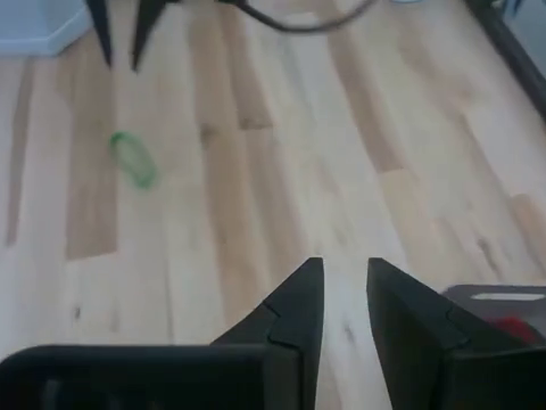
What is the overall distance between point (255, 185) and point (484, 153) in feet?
0.848

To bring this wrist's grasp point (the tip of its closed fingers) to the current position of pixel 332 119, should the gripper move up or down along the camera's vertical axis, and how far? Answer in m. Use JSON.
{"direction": "up", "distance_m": 0.118}

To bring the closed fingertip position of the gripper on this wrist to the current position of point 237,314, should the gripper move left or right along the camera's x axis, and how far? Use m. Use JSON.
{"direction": "left", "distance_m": 0.052}

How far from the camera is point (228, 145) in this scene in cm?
40.8

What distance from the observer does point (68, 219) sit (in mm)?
373

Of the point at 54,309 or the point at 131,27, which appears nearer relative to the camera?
the point at 54,309

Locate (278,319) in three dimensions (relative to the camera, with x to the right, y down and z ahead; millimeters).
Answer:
(1, 21, 68)

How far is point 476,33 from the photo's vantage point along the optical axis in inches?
19.12

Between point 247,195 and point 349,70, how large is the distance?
8.47 inches

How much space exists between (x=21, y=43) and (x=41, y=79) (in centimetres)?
4.5

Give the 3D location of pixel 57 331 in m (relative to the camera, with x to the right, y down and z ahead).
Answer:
(-0.178, 0.106, 0.325)

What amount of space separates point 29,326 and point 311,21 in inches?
18.40

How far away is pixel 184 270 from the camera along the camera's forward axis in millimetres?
345

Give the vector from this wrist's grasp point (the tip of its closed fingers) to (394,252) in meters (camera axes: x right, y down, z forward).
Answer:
(0.095, 0.026, 0.238)

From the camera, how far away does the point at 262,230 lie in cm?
36.1

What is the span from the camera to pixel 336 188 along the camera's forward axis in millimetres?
380

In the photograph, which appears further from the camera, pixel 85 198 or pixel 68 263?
pixel 85 198

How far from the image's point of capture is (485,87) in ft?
1.445

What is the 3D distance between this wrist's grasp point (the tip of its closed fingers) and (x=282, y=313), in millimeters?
42

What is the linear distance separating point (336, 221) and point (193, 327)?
162mm

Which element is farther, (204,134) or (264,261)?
(204,134)

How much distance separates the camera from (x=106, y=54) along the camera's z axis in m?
0.268

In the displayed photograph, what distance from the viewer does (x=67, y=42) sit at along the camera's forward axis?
47.5cm

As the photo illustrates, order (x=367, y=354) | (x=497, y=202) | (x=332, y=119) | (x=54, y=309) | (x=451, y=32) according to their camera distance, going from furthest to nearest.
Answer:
(x=451, y=32)
(x=332, y=119)
(x=497, y=202)
(x=54, y=309)
(x=367, y=354)

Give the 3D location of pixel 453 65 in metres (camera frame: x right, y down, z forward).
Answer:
(0.234, -0.181, 0.458)

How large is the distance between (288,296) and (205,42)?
0.474 m

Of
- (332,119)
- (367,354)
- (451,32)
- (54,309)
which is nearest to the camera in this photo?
(367,354)
